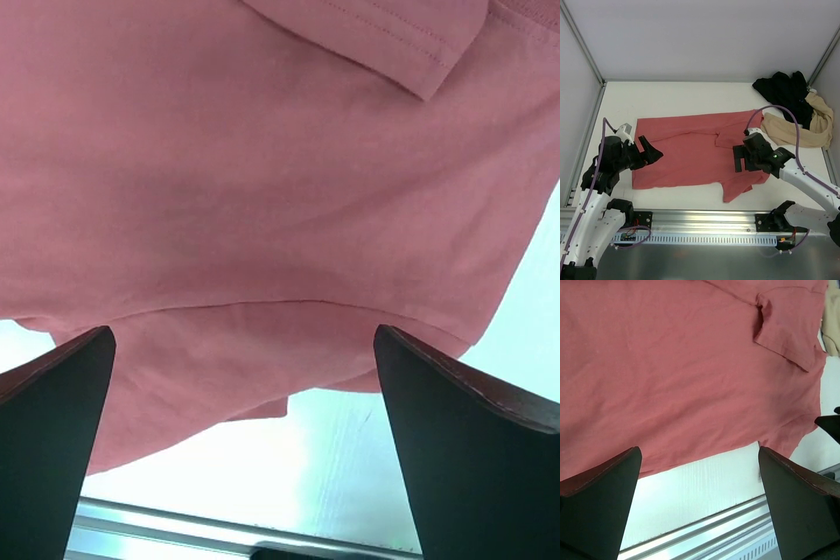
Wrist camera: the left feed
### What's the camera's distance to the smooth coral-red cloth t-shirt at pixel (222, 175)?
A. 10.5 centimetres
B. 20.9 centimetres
B. 20.9 centimetres

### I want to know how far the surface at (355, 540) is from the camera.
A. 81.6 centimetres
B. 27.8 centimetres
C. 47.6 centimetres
B. 27.8 centimetres

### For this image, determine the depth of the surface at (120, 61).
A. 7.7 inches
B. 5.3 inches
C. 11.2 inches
A. 7.7 inches

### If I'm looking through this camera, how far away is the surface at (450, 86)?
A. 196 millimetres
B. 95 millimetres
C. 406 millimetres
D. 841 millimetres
A. 196 millimetres

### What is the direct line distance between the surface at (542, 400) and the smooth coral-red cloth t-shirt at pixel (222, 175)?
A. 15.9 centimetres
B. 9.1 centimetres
A. 15.9 centimetres

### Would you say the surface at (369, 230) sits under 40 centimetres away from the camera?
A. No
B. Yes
B. Yes

